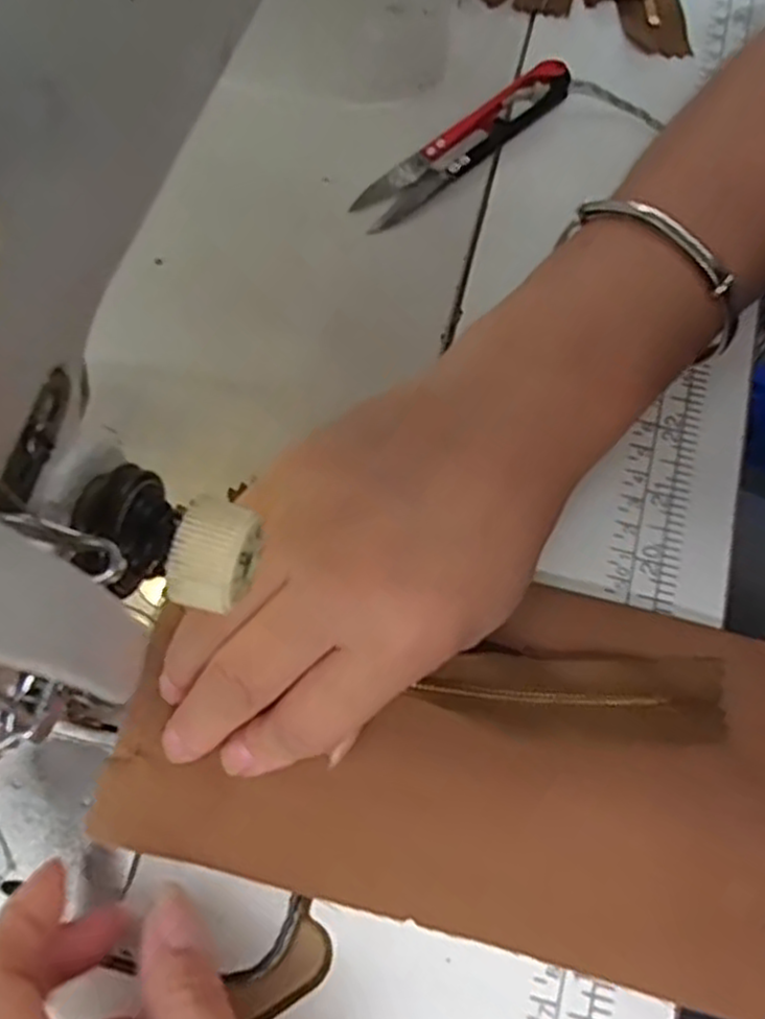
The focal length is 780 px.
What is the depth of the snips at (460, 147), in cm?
31.4
